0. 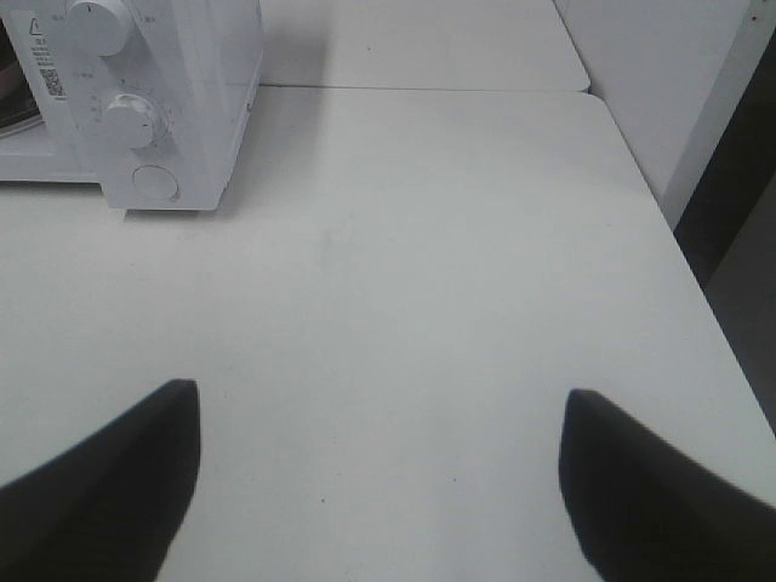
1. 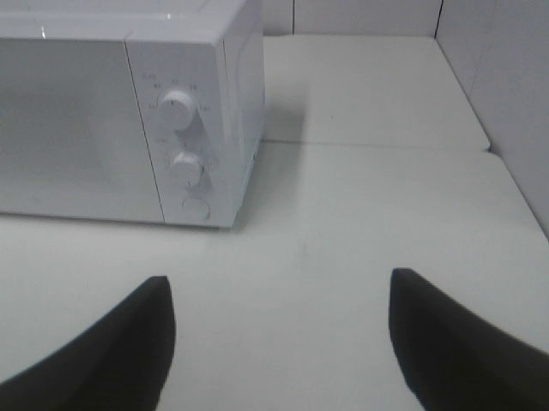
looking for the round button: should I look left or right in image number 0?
left
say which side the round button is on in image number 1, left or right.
left
